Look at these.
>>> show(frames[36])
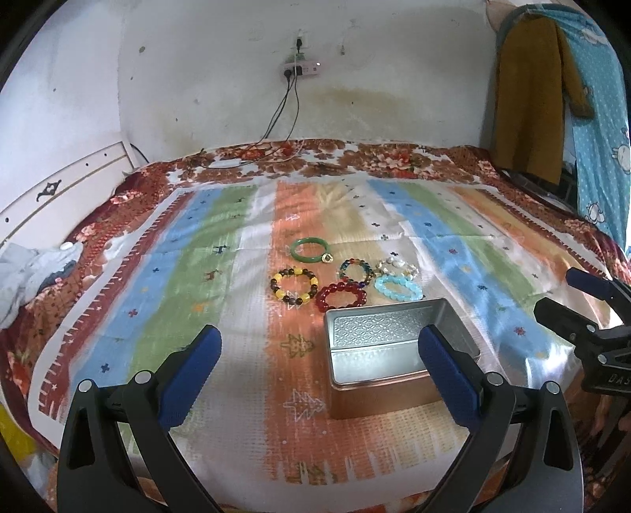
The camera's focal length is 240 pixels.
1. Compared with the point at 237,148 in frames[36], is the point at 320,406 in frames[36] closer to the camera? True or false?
true
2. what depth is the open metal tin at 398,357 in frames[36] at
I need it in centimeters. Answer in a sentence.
The distance between the lens and the open metal tin at 398,357 in frames[36] is 26.6 centimetres.
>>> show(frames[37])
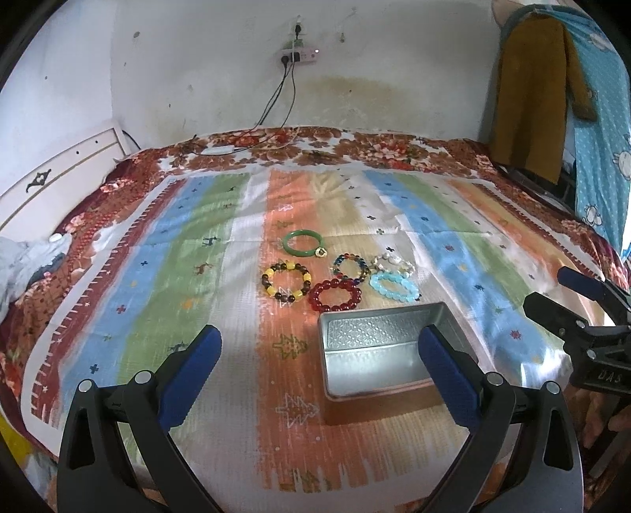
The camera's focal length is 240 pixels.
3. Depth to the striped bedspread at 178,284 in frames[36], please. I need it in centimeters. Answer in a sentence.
The range from the camera to the striped bedspread at 178,284 in frames[36] is 37.0 centimetres.
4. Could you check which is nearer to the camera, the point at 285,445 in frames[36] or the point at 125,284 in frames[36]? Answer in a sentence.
Of the two, the point at 285,445 in frames[36] and the point at 125,284 in frames[36], the one nearest the camera is the point at 285,445 in frames[36].
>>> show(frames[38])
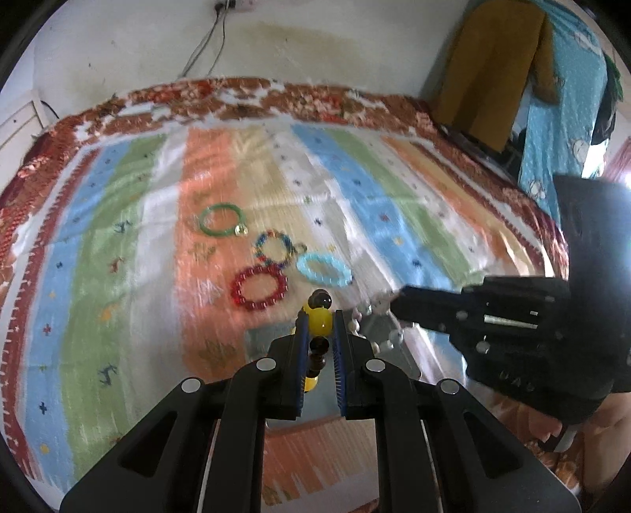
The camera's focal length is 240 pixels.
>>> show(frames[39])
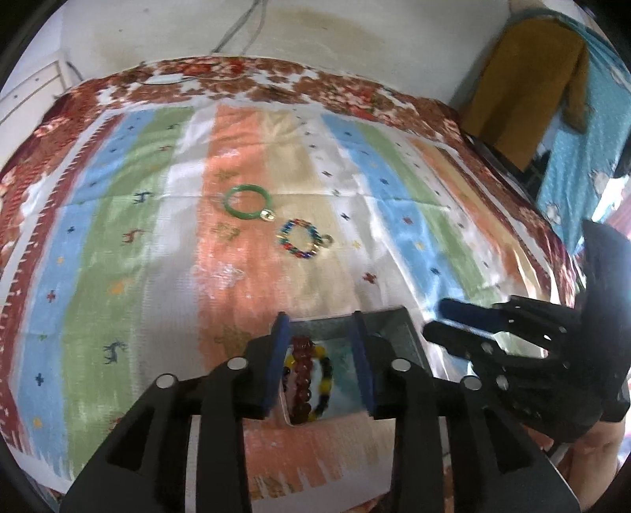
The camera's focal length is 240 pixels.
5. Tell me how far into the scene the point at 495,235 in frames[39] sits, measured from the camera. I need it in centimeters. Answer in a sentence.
The range from the camera to the point at 495,235 in frames[39] is 56.7 centimetres.
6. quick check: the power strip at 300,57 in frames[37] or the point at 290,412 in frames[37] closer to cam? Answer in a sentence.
Of the power strip at 300,57 in frames[37] and the point at 290,412 in frames[37], the shallower in depth is the point at 290,412 in frames[37].
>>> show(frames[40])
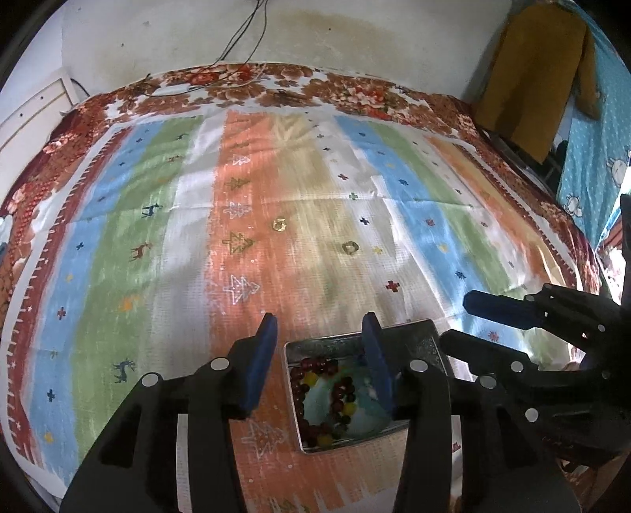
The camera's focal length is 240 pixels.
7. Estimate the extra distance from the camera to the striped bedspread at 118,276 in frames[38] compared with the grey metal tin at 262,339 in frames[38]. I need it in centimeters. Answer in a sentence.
The striped bedspread at 118,276 in frames[38] is farther from the camera than the grey metal tin at 262,339 in frames[38] by 5.6 centimetres.
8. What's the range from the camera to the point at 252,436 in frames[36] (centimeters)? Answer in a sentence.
The estimated depth of the point at 252,436 in frames[36] from the camera is 18.2 centimetres.
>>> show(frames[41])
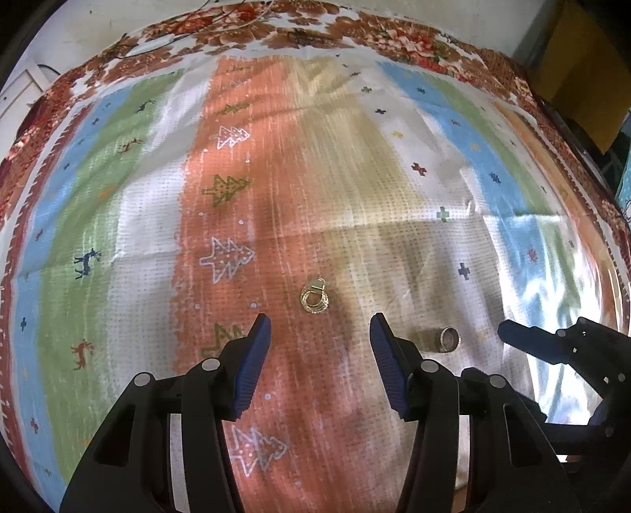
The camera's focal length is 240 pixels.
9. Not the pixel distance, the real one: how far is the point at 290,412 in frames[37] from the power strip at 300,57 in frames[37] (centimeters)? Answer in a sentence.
distance from the point at 290,412 in frames[37] to the power strip at 300,57 in frames[37] is roughly 118.4 centimetres
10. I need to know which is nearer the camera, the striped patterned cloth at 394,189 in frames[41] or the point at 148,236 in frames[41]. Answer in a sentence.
When the striped patterned cloth at 394,189 in frames[41] and the point at 148,236 in frames[41] are compared by distance to the camera, the closer is the point at 148,236 in frames[41].
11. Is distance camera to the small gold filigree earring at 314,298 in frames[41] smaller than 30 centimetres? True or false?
true
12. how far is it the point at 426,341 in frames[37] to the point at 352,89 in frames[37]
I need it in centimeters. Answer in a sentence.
From the point at 426,341 in frames[37] to the point at 352,89 in frames[37] it is 120.3 centimetres.
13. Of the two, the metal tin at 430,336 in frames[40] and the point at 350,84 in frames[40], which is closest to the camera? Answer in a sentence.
Of the point at 350,84 in frames[40] and the metal tin at 430,336 in frames[40], the one nearer the lens is the metal tin at 430,336 in frames[40].
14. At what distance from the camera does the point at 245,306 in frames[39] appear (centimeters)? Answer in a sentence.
The estimated depth of the point at 245,306 in frames[39] from the camera is 26.7 centimetres.
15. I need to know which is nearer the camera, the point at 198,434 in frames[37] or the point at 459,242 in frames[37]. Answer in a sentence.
Comparing the point at 198,434 in frames[37] and the point at 459,242 in frames[37], the smaller distance from the camera belongs to the point at 198,434 in frames[37].
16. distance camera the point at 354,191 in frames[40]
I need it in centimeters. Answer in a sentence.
The camera's distance to the point at 354,191 in frames[40] comes out to 41.8 centimetres.
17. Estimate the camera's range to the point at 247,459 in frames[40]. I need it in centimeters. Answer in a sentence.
The range from the camera to the point at 247,459 in frames[40] is 15.6 centimetres.
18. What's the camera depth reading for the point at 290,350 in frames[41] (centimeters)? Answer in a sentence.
The distance between the lens and the point at 290,350 in frames[41] is 14.9 centimetres.
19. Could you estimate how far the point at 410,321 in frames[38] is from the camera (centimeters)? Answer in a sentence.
Seen from the camera, the point at 410,321 in frames[38] lies at a depth of 14.2 centimetres.
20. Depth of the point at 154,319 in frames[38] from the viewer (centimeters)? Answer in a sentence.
The distance from the camera to the point at 154,319 in frames[38] is 23.3 centimetres.
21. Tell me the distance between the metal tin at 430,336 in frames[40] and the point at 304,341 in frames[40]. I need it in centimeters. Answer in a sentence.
The actual distance between the metal tin at 430,336 in frames[40] and the point at 304,341 in frames[40] is close to 11.9 centimetres.
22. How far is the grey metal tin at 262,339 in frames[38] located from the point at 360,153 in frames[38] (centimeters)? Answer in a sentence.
The actual distance between the grey metal tin at 262,339 in frames[38] and the point at 360,153 in frames[38] is close to 61.8 centimetres.
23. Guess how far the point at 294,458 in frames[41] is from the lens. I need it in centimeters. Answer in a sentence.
By my estimate, the point at 294,458 in frames[41] is 11.7 centimetres from the camera.
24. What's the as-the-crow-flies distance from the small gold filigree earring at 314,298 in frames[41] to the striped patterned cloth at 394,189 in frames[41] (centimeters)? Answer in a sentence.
Taking depth into account, the small gold filigree earring at 314,298 in frames[41] and the striped patterned cloth at 394,189 in frames[41] are 12.7 centimetres apart.
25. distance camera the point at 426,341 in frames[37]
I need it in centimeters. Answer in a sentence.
The estimated depth of the point at 426,341 in frames[37] from the camera is 10.2 centimetres.
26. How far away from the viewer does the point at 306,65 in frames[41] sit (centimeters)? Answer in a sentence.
Along the camera's viewing axis, the point at 306,65 in frames[41] is 31.5 centimetres out.
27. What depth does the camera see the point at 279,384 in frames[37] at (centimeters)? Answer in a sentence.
The point at 279,384 in frames[37] is at a depth of 23.3 centimetres.
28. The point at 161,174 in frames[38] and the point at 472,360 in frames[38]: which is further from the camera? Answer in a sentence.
Seen from the camera, of the point at 161,174 in frames[38] and the point at 472,360 in frames[38] the further one is the point at 161,174 in frames[38].
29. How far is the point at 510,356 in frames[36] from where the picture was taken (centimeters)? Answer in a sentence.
The distance between the lens and the point at 510,356 in frames[36] is 24.0 centimetres.
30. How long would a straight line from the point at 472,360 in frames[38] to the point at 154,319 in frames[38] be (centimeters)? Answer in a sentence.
The distance of the point at 472,360 in frames[38] from the point at 154,319 in frames[38] is about 30.4 centimetres.
